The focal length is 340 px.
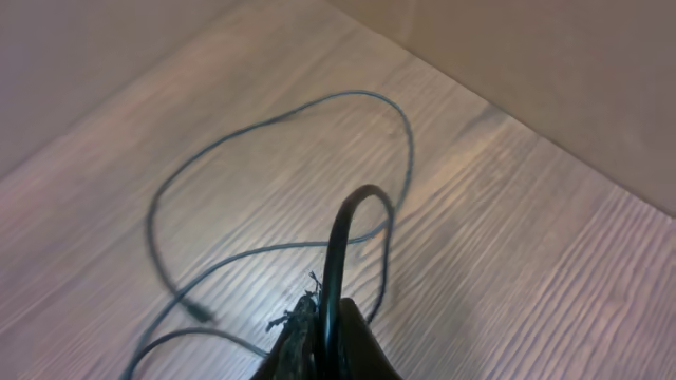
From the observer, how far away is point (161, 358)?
0.333 m

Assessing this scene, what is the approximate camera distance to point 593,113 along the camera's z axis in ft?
1.150

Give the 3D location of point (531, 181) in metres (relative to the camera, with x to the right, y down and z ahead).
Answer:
(0.227, -0.008, 0.392)

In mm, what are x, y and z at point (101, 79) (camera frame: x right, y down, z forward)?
(-287, -134, 418)

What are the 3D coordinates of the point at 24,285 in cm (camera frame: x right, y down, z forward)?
(-33.3, 10.5, 36.5)

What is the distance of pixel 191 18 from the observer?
0.458 meters

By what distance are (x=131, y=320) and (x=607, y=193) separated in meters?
0.533

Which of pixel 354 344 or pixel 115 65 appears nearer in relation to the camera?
pixel 354 344

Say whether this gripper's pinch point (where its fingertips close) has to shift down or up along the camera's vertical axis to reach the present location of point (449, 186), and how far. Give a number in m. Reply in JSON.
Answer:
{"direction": "up", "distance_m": 0.037}

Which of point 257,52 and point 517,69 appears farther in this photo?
point 257,52

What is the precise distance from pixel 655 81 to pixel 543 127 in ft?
0.386

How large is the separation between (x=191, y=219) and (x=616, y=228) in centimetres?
46.7

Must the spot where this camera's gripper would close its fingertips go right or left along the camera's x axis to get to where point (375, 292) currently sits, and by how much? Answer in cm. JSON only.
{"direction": "right", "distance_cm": 4.2}

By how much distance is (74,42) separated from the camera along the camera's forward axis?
37.2 cm

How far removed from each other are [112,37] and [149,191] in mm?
185

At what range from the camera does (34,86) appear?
36.9 centimetres

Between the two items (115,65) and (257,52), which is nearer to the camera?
(115,65)

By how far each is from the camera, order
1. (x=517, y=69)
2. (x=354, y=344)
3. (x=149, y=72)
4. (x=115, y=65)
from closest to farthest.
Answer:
1. (x=354, y=344)
2. (x=517, y=69)
3. (x=115, y=65)
4. (x=149, y=72)

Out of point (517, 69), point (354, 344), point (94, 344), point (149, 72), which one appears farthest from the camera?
point (149, 72)

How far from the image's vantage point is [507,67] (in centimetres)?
38.3

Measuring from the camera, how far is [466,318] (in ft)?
1.110

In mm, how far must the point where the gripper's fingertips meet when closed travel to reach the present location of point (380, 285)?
271

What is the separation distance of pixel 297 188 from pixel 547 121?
30.1 centimetres

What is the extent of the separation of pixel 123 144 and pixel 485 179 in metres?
0.443

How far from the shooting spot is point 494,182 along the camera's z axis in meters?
0.393

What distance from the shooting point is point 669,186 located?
34.8cm

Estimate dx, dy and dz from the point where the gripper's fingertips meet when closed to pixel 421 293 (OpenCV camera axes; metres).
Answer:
(0.089, 0.073, 0.254)
